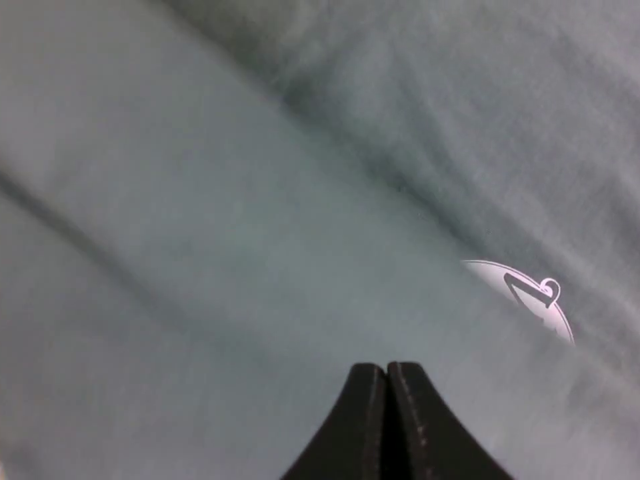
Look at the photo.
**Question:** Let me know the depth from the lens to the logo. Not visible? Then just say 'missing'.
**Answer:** 24.4 cm

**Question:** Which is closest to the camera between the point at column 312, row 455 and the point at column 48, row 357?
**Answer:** The point at column 312, row 455

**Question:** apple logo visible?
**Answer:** No

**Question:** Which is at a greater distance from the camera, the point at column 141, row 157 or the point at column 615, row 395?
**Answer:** The point at column 141, row 157

